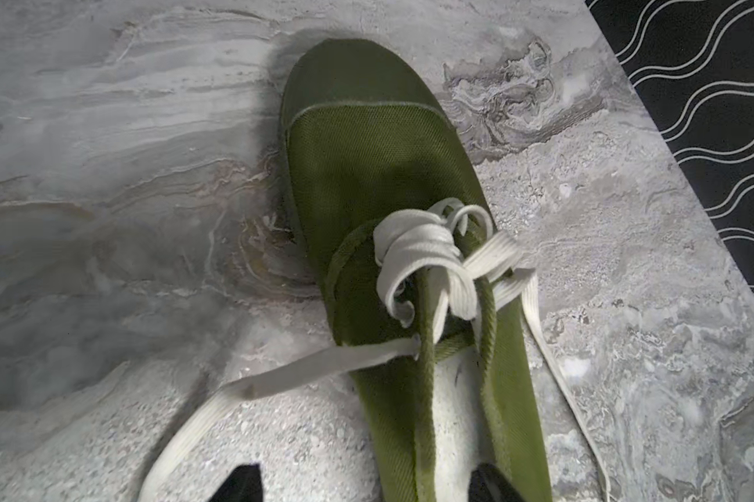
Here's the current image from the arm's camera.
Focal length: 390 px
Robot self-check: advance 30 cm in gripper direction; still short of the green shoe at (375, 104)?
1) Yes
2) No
2
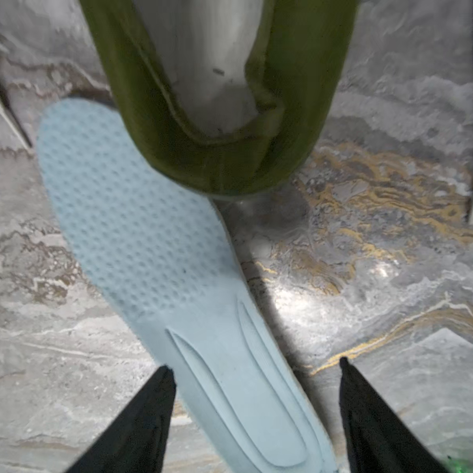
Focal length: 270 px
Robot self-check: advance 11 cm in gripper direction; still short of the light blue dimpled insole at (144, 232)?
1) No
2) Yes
1
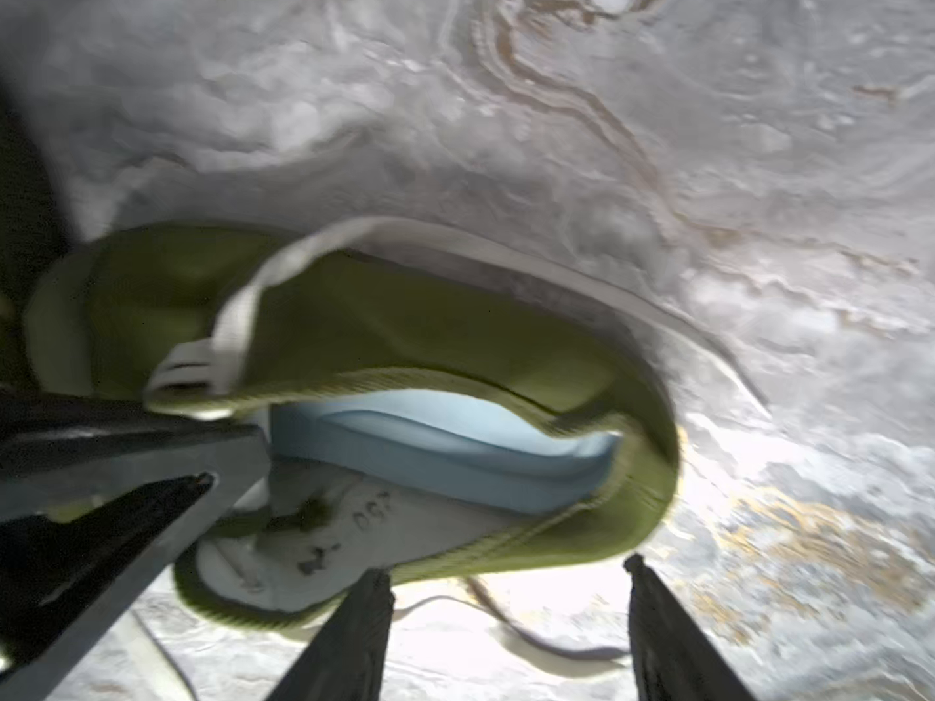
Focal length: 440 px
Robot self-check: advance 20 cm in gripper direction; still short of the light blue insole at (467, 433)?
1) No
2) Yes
1
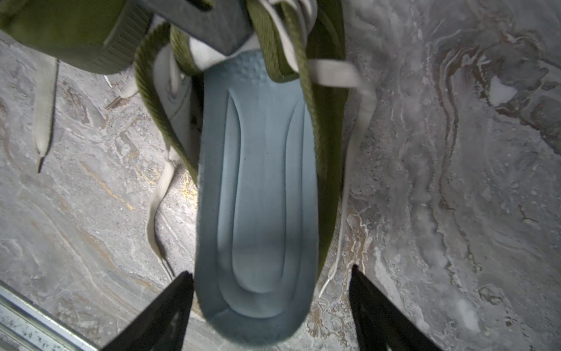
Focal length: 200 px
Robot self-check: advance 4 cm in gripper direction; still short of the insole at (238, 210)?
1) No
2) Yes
1
